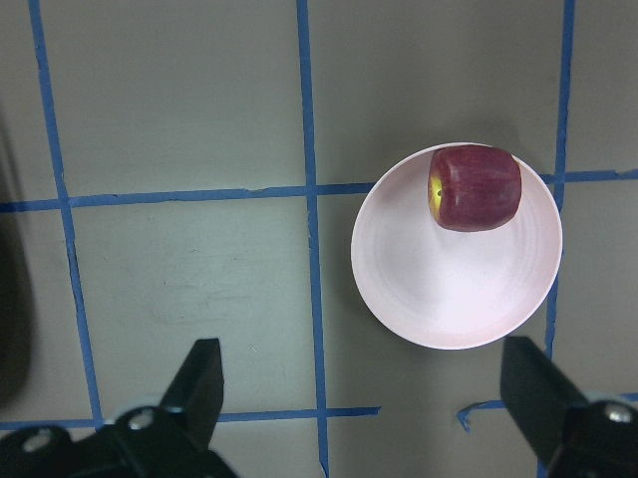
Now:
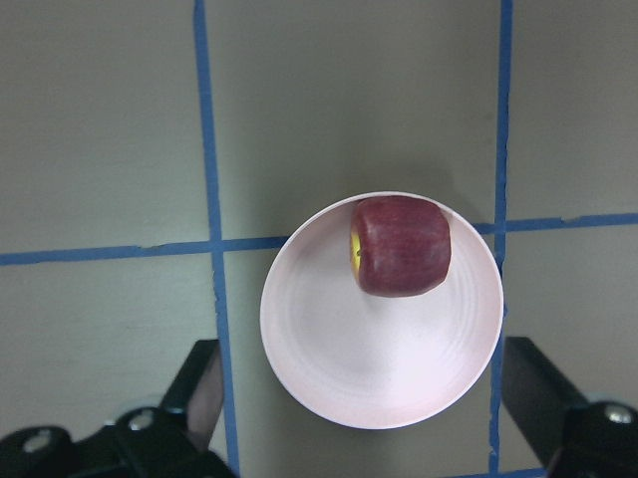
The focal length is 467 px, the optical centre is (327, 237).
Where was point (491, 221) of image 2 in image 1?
[552, 172]
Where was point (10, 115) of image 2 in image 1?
[146, 76]
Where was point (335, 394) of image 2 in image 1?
[410, 321]
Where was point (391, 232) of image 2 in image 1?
[471, 172]
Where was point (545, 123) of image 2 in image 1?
[603, 85]
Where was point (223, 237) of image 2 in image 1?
[317, 183]
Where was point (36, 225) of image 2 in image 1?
[163, 170]
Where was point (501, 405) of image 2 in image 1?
[555, 338]
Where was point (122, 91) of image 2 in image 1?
[238, 55]
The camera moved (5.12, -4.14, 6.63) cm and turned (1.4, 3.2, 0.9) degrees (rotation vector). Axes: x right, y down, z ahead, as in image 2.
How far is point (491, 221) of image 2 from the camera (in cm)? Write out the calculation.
Same point in image 1: (552, 172)
Lens distortion: small
Without the rotation = (552, 172) rotated by (-1.4, -3.2, -0.9) degrees = (519, 182)
Disparity in y = 182 - 221 = -39 px
Pixels from centre = 182 - 237 = -55 px
Depth = (focal length * move down - pixels from centre * move ahead) / disparity = (467 * (-4.14) - (-55) * 6.63) / (-39) = (-1933.38 - (-364.65)) / (-39) = -1568.73 / (-39) = 40.2 cm
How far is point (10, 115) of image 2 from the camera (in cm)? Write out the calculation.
Same point in image 1: (146, 76)
Lens distortion: small
Without the rotation = (146, 76) rotated by (-1.4, -3.2, -0.9) degrees = (114, 88)
Disparity in x = 114 - 10 = 104 px
Pixels from centre = 114 - 327 = -213 px
Depth = (focal length * move right - pixels from centre * move ahead) / disparity = (467 * 5.12 - (-213) * 6.63) / 104 = (2391.04 - (-1412.19)) / 104 = 3803.23 / 104 = 36.6 cm
